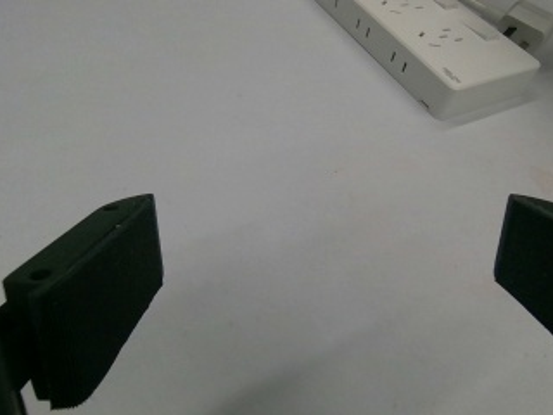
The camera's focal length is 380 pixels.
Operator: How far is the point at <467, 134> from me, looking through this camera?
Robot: roughly 22.8 centimeters
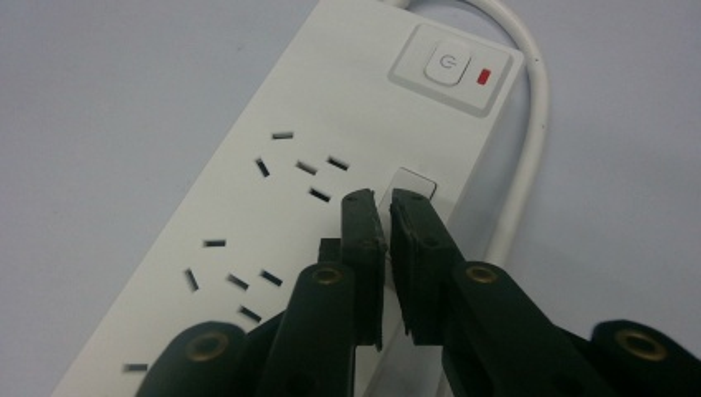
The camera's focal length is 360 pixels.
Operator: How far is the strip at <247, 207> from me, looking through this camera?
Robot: roughly 12.2 centimeters
